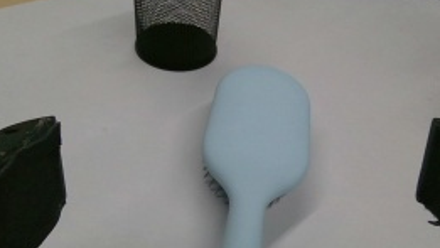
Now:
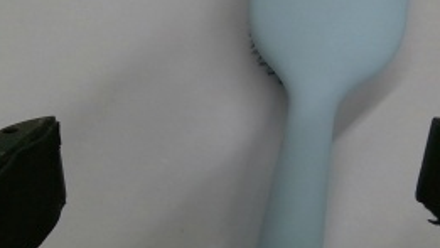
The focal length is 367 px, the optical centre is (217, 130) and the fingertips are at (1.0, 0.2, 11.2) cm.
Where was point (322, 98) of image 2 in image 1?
[255, 198]
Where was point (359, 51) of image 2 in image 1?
[279, 168]
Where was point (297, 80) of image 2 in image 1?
[236, 186]
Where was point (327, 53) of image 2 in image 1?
[257, 168]
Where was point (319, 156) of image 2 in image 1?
[252, 239]
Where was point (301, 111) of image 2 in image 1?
[238, 207]
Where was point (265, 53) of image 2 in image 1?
[212, 169]
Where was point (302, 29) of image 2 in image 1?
[239, 153]
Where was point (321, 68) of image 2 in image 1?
[252, 178]
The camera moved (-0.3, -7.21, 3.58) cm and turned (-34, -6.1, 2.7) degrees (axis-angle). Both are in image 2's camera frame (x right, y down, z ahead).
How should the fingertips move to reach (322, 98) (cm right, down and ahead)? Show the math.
In image 1: (255, 198)
Lens distortion: small
With the camera's turn undone = (255, 198) rotated by (34, 6.1, -2.7) degrees = (299, -34)
Shift in y = -34 - 98 = -132 px
Pixels from centre = -34 - 130 = -164 px
Depth = (focal length * move down - pixels from centre * move ahead) / shift = (367 * (-7.21) - (-164) * 3.58) / (-132) = (-2646.07 - (-587.12)) / (-132) = -2058.95 / (-132) = 15.6 cm
Right of the camera = (x - centre x) * depth / focal length = (322 - 217) * 15.6 / 367 = 4.5 cm
Down from the camera = (y - centre y) * depth / focal length = (98 - 130) * 15.6 / 367 = -1.4 cm
Offset = (right, down, depth) - fingertips = (4.5, -1.4, 15.6) - (1.0, 0.2, 11.2) = (3.5, -1.6, 4.4) cm
Would closing now pinch that exact spot? no
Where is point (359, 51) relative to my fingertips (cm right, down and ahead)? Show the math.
In image 1: (279, 168)
Lens distortion: small
With the camera's turn undone = (279, 168) rotated by (34, 6.1, -2.7) degrees = (329, -73)
Shift in y = -73 - 51 = -124 px
Pixels from centre = -73 - 130 = -203 px
Depth = (focal length * move down - pixels from centre * move ahead) / shift = (367 * (-7.21) - (-203) * 3.58) / (-124) = (-2646.07 - (-726.74)) / (-124) = -1919.33 / (-124) = 15.5 cm
Right of the camera = (x - centre x) * depth / focal length = (359 - 217) * 15.5 / 367 = 6.0 cm
Down from the camera = (y - centre y) * depth / focal length = (51 - 130) * 15.5 / 367 = -3.3 cm
Offset = (right, down, depth) - fingertips = (6.0, -3.3, 15.5) - (1.0, 0.2, 11.2) = (5.0, -3.5, 4.3) cm
Would closing now pinch that exact spot? no
